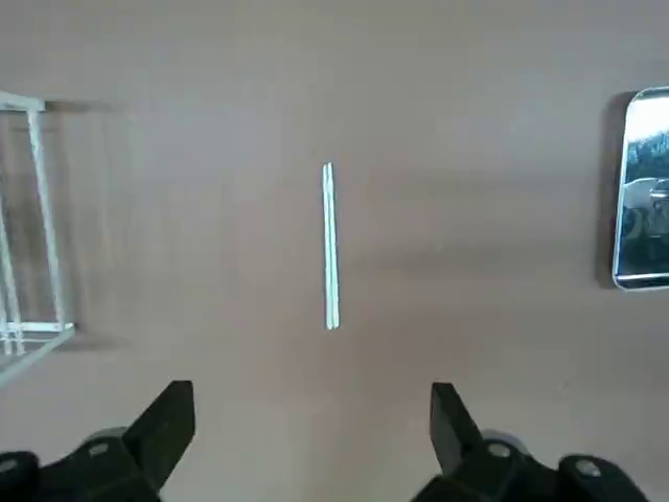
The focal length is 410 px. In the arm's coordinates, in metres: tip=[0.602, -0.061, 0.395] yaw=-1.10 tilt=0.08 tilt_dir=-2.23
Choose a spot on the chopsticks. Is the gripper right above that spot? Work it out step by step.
Chopsticks: at (329, 246)
Where the gripper would land: (324, 235)
Gap right in the picture ≈ 0.006 m
Gap up in the picture ≈ -0.015 m
Picture right, in the arm's axes = (cos(yaw), sin(yaw)) = (cos(-1.10), sin(-1.10)) = (0.454, -0.891)
Picture up, in the arm's axes = (-sin(yaw), cos(yaw)) = (0.891, 0.454)
Move = gap right × picture right + gap up × picture up = 0.006 × (0.454, -0.891) + (-0.015) × (0.891, 0.454) = (-0.011, -0.012) m
Target = tip + move = (0.602, -0.061) + (-0.011, -0.012) = (0.591, -0.073) m
Length of the move = √((-0.011)² + (-0.012)²) = 0.016 m
Lined up (within 0.02 m)? 0.016 < 0.02, so yes
